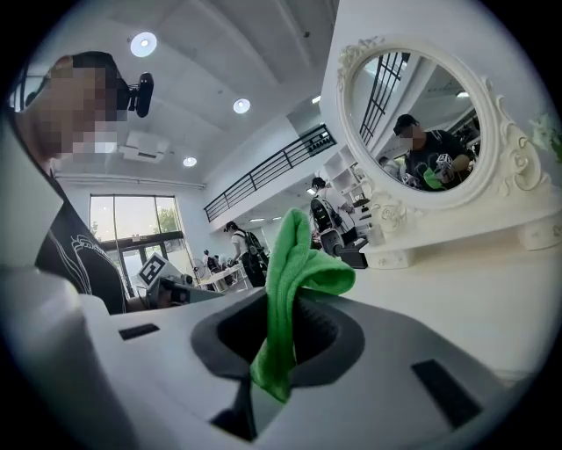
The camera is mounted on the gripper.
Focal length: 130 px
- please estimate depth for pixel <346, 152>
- Pixel <346, 152> sits about 1755 mm away.
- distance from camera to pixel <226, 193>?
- Its depth is about 5321 mm.
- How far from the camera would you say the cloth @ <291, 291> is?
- I'd say 87 mm.
